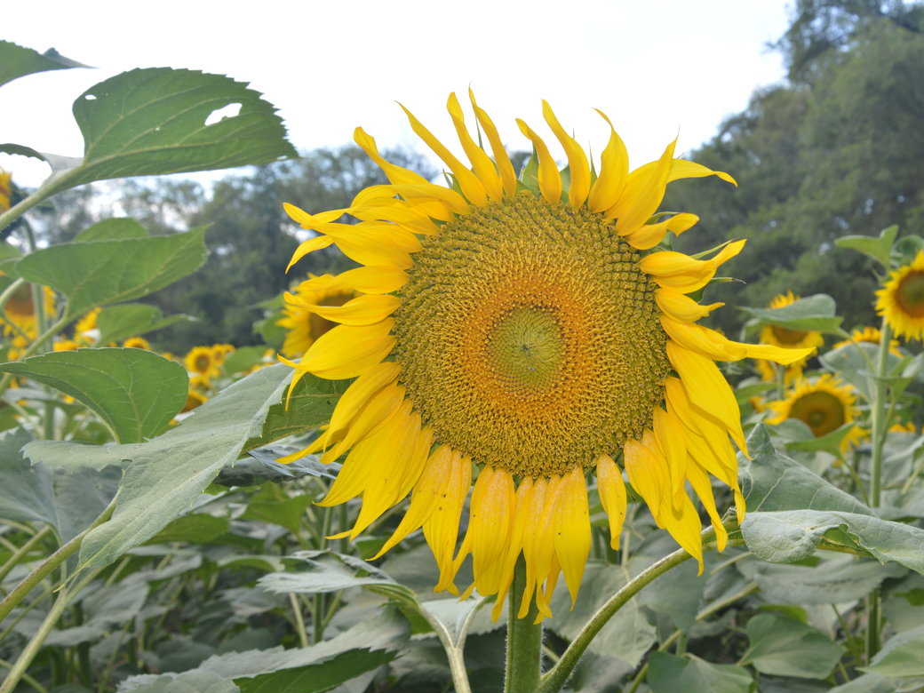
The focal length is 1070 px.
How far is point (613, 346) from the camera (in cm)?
63.7
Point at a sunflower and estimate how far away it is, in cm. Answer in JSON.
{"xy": [521, 358], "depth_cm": 66.3}
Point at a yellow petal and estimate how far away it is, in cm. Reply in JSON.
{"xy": [572, 531], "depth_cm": 62.8}
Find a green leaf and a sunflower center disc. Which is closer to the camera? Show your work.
Green leaf: at (169, 463), depth ≈ 56.1 cm
Sunflower center disc: at (531, 338), depth ≈ 66.2 cm
Depths: 56.1 < 66.2
Closer: green leaf
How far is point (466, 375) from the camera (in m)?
0.657
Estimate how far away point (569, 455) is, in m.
0.643
